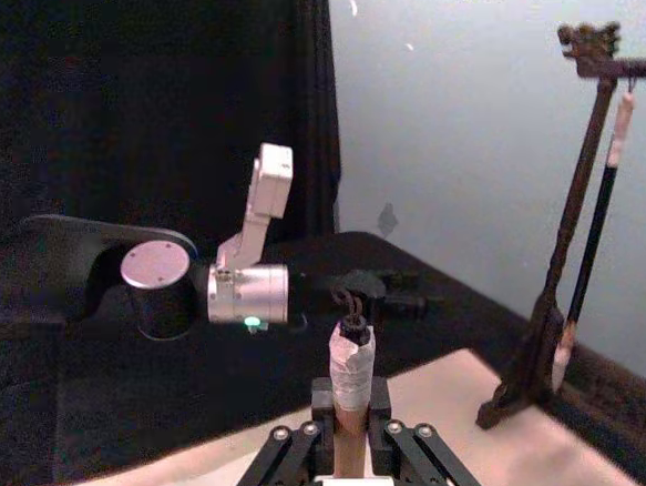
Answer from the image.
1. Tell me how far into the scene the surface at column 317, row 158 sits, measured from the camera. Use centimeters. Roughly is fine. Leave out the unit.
103
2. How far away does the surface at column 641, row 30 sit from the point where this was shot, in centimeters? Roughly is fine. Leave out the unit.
45
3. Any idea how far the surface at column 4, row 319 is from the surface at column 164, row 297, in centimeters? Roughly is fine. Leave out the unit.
14
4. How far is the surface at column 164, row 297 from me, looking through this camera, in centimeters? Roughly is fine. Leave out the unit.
38
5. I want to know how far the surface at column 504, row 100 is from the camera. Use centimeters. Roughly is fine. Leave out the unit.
61
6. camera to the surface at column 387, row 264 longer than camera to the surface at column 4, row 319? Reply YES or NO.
YES
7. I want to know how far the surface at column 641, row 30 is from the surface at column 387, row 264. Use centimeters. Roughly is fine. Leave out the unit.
50
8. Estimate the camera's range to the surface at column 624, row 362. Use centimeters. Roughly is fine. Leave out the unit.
52
